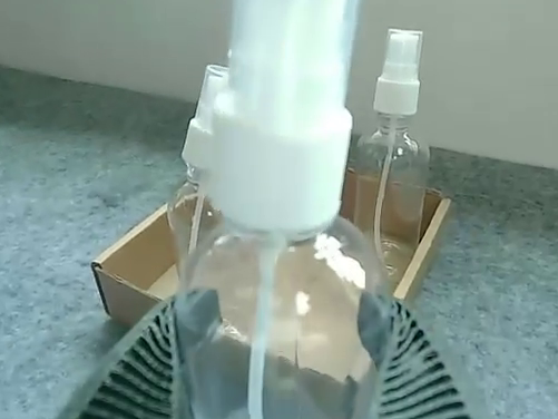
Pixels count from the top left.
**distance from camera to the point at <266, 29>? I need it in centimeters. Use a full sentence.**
From the viewpoint of this photo, the point at <266, 29> is 7.9 cm away.

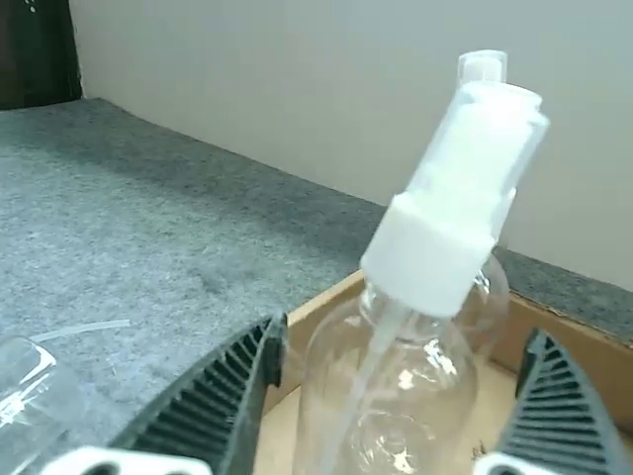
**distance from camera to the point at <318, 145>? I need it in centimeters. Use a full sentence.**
From the viewpoint of this photo, the point at <318, 145> is 40.9 cm away.

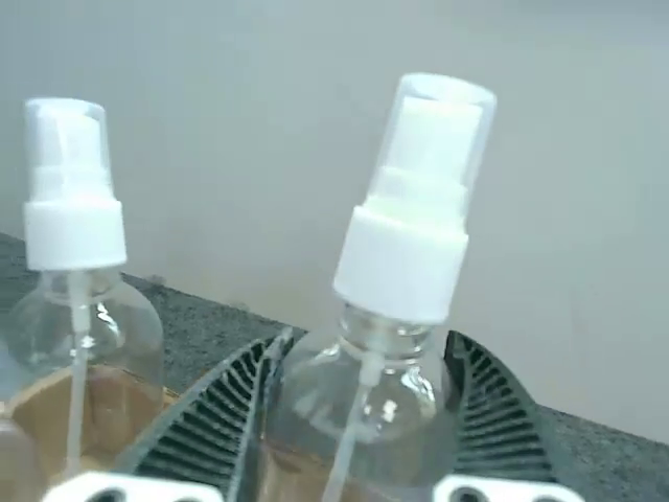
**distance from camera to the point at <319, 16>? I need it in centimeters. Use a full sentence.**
From the viewpoint of this photo, the point at <319, 16> is 23.8 cm away.

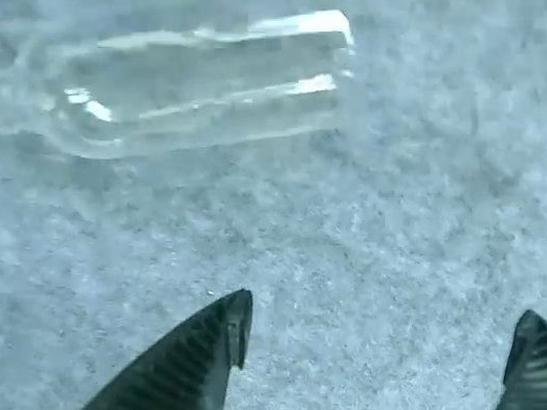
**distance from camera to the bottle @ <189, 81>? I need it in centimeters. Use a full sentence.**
From the viewpoint of this photo, the bottle @ <189, 81> is 16.2 cm away.

